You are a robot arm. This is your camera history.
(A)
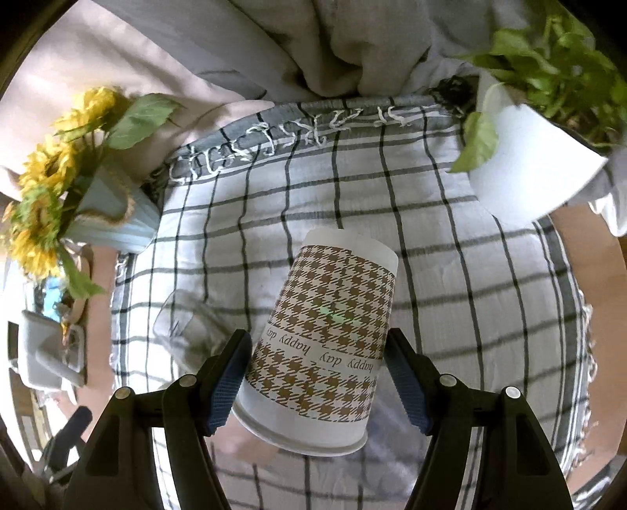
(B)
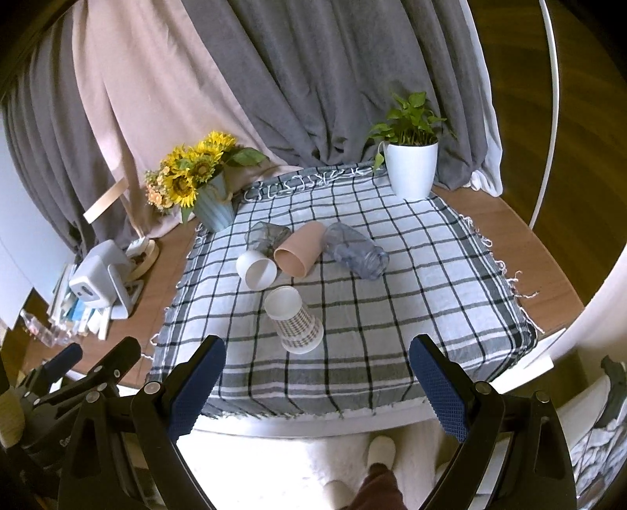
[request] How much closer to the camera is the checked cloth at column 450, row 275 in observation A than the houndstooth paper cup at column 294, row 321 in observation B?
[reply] 101mm
